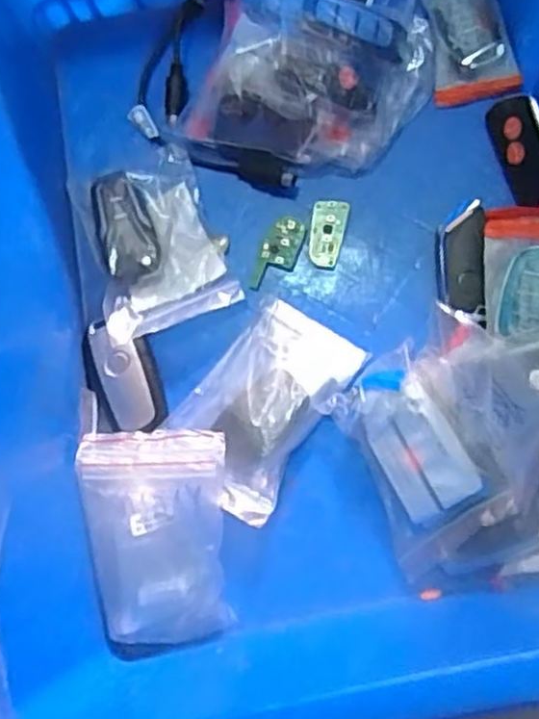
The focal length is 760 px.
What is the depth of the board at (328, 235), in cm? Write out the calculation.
Edge pixels: (333, 200), (320, 269)
Actual span: about 4.3 cm
Span in the image = sqrt((333 - 320)^2 + (269 - 200)^2) = 70 px
Depth = focal length * actual span / span in the image = 760 * 4.3 / 70 = 46.7 cm
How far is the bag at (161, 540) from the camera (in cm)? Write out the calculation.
Edge pixels: (152, 432), (152, 649)
Actual span: about 11.3 cm
Span in the image = 649 - 432 = 217 px
Depth = focal length * actual span / span in the image = 760 * 11.3 / 217 = 39.6 cm
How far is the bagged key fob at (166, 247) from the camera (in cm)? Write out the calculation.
Edge pixels: (122, 170), (177, 324)
Actual span: about 9.8 cm
Span in the image = sqrt((177 - 122)^2 + (324 - 170)^2) = 164 px
Depth = focal length * actual span / span in the image = 760 * 9.8 / 164 = 45.4 cm
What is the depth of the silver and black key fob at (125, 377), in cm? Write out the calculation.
Edge pixels: (103, 320), (140, 431)
Actual span: about 6.7 cm
Span in the image = sqrt((140 - 103)^2 + (431 - 320)^2) = 117 px
Depth = focal length * actual span / span in the image = 760 * 6.7 / 117 = 43.5 cm
